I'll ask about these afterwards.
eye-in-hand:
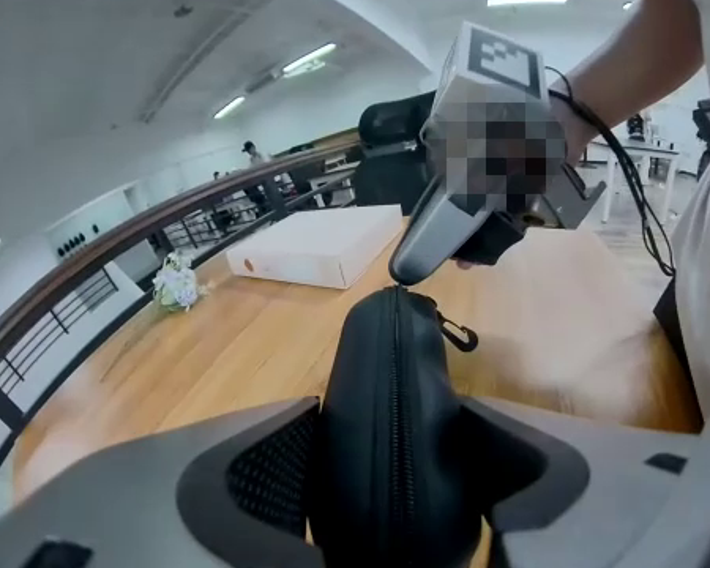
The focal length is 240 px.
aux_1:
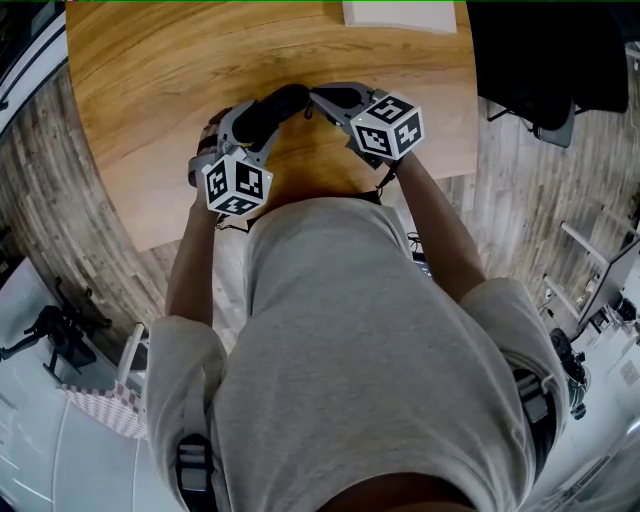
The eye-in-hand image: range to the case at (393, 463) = 7.2 cm
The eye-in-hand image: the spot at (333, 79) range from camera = 372.2 cm
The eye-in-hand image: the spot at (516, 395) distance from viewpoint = 15.9 cm
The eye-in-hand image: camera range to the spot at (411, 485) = 6.5 cm
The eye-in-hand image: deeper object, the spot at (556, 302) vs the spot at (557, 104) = the spot at (556, 302)
